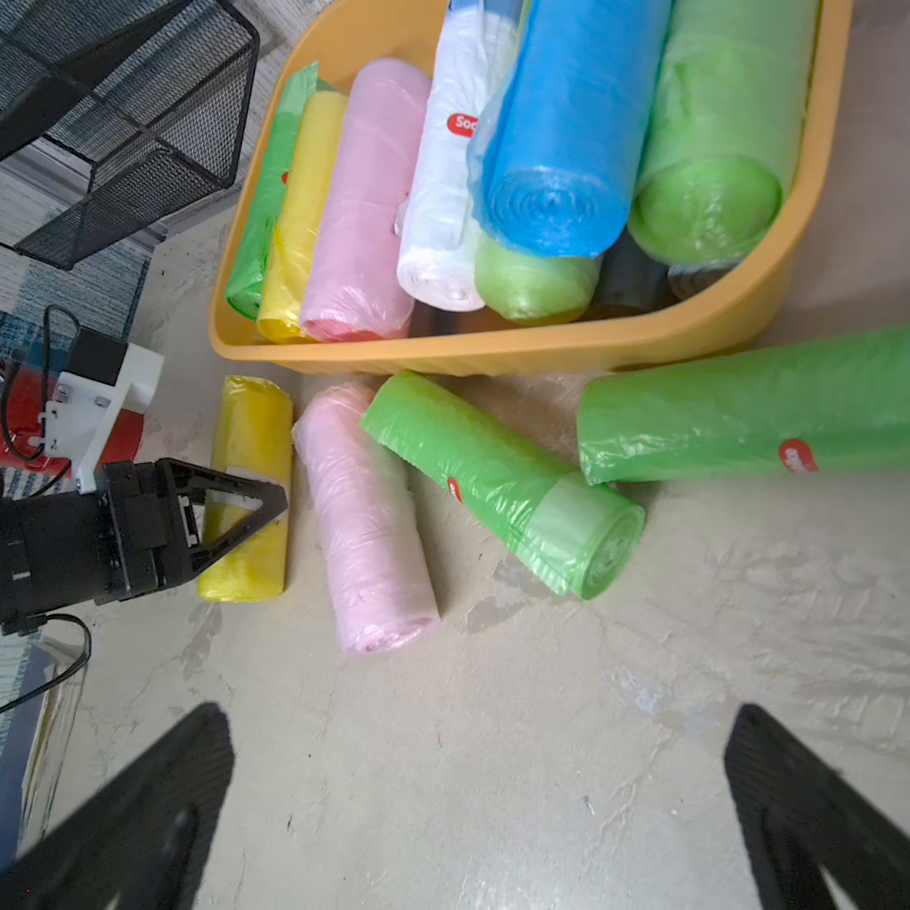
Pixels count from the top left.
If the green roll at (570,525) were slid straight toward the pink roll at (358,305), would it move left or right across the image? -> left
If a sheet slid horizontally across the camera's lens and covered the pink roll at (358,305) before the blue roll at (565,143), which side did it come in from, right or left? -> left
